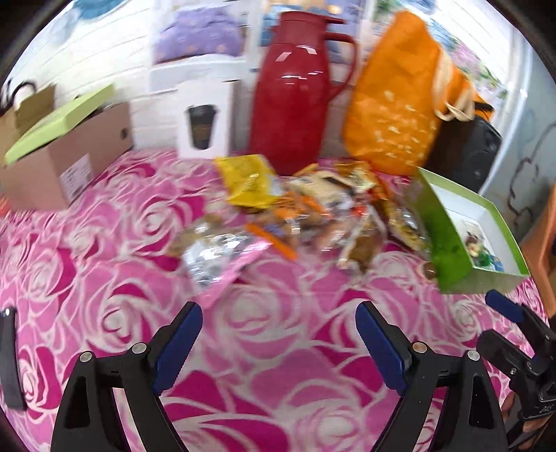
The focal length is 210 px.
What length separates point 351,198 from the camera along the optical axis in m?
0.238

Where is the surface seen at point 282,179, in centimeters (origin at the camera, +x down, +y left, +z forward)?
(-10.3, -0.5, 33.0)

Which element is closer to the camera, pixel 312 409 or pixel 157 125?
pixel 312 409

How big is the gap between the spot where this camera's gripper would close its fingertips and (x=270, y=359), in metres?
0.062

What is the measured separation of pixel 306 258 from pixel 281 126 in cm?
21.7

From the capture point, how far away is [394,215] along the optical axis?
0.786 feet

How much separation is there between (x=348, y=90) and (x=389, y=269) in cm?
35.5

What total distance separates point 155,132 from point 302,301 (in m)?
0.473

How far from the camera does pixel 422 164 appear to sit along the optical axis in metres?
0.403

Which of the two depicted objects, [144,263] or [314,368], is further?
[144,263]

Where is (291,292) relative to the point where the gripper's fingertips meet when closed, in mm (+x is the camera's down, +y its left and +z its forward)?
(10, -12, 67)

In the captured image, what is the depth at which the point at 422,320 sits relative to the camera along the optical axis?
19.3 cm

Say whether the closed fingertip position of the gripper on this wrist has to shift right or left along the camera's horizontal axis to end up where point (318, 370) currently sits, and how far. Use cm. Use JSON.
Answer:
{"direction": "right", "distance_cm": 3.3}

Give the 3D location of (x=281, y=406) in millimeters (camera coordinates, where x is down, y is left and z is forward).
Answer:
(122, -2, 127)

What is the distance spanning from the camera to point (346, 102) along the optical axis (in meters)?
0.355

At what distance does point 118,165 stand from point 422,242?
527mm

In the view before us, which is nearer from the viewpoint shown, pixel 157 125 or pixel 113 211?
pixel 113 211

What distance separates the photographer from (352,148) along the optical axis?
0.338 m

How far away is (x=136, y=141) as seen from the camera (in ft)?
1.275

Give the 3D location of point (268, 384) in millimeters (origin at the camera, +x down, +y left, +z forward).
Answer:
(107, 8, 139)

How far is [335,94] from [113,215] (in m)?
0.367

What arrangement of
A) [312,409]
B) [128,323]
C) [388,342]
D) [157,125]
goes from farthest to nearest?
1. [157,125]
2. [128,323]
3. [312,409]
4. [388,342]

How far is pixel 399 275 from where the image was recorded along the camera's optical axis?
0.234 metres

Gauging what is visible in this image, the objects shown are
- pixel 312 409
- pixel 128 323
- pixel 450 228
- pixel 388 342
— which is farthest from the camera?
pixel 450 228

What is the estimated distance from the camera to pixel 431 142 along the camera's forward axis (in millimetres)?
352

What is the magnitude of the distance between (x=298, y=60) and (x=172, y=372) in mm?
368

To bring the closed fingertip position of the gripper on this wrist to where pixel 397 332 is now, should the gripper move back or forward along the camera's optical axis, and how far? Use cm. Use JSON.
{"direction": "back", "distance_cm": 5.2}
